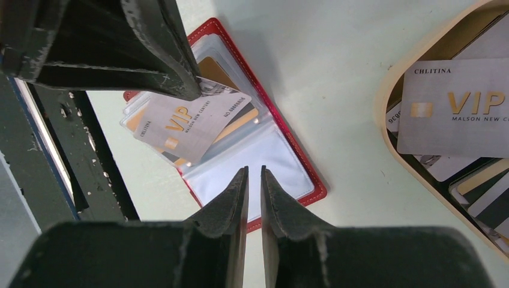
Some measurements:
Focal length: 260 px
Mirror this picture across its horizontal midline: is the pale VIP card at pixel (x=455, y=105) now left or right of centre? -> right
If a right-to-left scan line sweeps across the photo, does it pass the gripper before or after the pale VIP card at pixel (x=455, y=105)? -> after
